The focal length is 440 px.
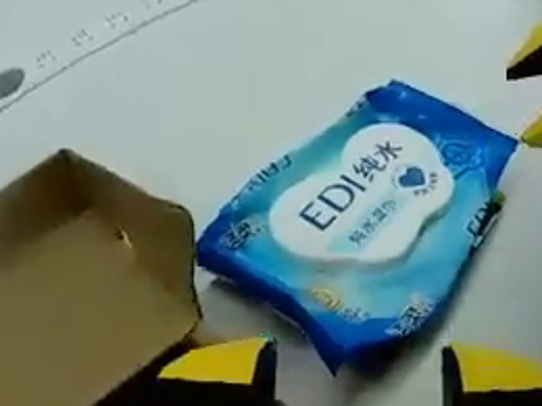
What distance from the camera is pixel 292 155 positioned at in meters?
0.25

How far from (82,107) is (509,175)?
13.24 inches

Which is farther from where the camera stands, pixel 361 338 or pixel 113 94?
pixel 113 94

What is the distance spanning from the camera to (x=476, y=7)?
423 millimetres

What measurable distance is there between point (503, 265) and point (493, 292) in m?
0.02

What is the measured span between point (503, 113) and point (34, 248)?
361 mm

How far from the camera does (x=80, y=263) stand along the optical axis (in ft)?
0.71

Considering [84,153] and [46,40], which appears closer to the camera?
[84,153]

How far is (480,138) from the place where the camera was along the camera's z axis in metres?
0.25

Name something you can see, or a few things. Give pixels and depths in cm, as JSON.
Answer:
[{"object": "flush socket strip", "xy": [121, 30], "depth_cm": 39.2}, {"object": "blue wipes pack", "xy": [361, 213], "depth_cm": 22.2}]

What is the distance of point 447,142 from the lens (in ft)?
0.82

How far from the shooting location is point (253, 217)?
234mm

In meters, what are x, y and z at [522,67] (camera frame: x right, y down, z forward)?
(0.136, -0.072, 0.204)

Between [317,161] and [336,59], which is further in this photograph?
[336,59]

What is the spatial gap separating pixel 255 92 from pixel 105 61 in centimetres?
14.8

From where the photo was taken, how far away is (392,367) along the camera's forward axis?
0.22 m

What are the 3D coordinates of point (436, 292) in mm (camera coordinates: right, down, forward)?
(79, 45, 201)

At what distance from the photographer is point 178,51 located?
369mm
